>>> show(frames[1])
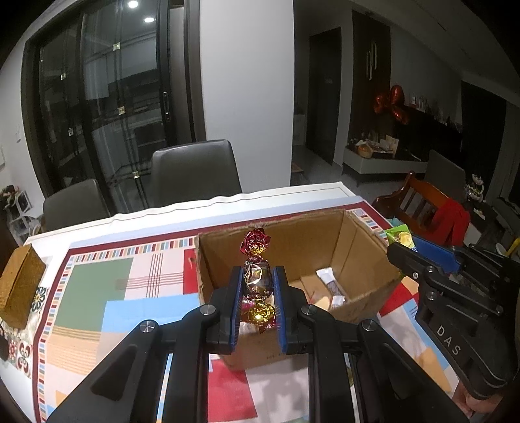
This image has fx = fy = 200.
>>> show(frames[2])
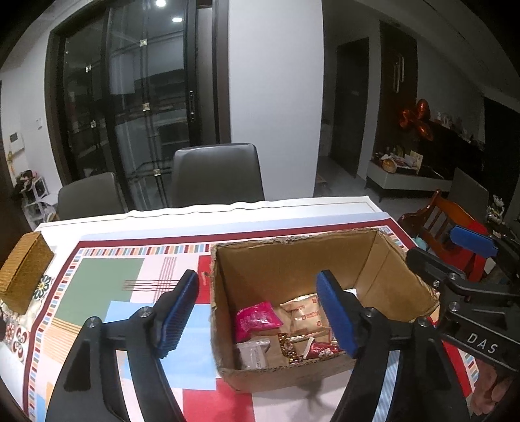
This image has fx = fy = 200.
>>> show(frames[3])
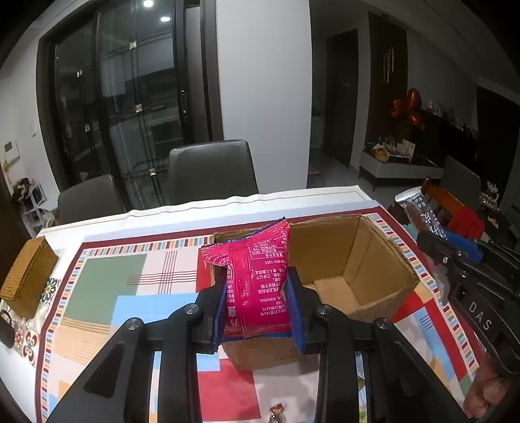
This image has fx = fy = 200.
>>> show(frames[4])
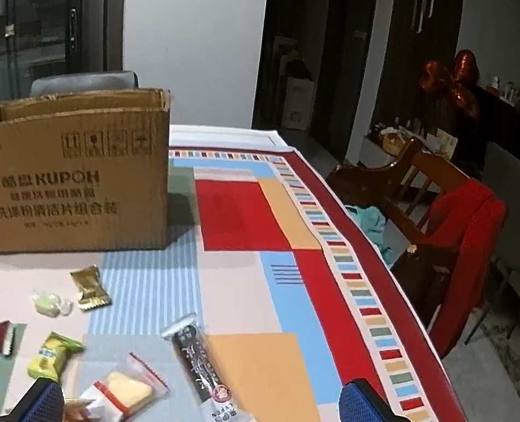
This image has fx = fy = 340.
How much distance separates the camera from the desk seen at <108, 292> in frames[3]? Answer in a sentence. Looking through the camera, the desk seen at <108, 292> in frames[3] is about 0.33 meters away.
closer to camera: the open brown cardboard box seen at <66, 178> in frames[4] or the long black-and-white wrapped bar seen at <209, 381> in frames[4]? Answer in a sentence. Weighing the open brown cardboard box seen at <66, 178> in frames[4] against the long black-and-white wrapped bar seen at <209, 381> in frames[4] for camera distance, the nearer is the long black-and-white wrapped bar.
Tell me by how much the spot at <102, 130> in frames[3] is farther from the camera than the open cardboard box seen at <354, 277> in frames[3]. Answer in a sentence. Relative to the open cardboard box seen at <354, 277> in frames[3], the spot at <102, 130> in frames[3] is further back by 0.74 meters.
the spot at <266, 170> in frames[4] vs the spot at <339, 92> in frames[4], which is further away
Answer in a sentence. Of the spot at <266, 170> in frames[4] and the spot at <339, 92> in frames[4], the more distant from the viewpoint is the spot at <339, 92> in frames[4].
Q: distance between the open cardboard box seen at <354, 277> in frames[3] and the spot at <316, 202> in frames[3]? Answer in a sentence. Measured in 3D, the distance from the open cardboard box seen at <354, 277> in frames[3] to the spot at <316, 202> in frames[3] is 0.31 meters.
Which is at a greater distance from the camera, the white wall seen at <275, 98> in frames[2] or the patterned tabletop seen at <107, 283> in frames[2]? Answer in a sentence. Of the white wall seen at <275, 98> in frames[2] and the patterned tabletop seen at <107, 283> in frames[2], the one with the larger depth is the white wall.
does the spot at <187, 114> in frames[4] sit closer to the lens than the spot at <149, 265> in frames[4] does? no
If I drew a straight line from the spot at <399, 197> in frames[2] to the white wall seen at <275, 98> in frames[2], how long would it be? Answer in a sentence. The straight-line distance between the spot at <399, 197> in frames[2] and the white wall seen at <275, 98> in frames[2] is 2.10 meters.
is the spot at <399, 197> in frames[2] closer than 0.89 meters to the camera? no
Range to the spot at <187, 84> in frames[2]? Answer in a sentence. From where the picture was taken, the spot at <187, 84> in frames[2] is about 1.00 meters away.
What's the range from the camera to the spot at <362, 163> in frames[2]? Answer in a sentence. In camera coordinates, the spot at <362, 163> in frames[2] has a depth of 2.37 meters.
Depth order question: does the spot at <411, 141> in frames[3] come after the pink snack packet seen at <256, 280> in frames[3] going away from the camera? yes
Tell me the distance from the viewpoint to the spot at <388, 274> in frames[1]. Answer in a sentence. The image puts the spot at <388, 274> in frames[1] at a depth of 0.21 meters.
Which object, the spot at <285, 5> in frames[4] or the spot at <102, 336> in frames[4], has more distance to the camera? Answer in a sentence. In terms of distance to the camera, between the spot at <285, 5> in frames[4] and the spot at <102, 336> in frames[4] the larger belongs to the spot at <285, 5> in frames[4].
